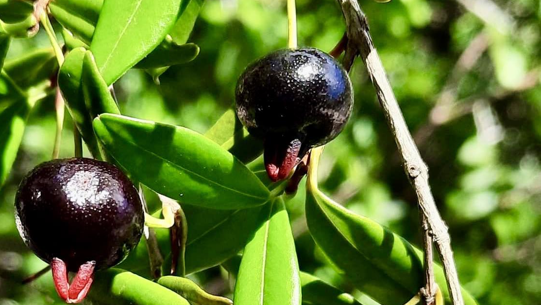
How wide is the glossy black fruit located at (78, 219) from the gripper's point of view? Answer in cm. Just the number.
1.7
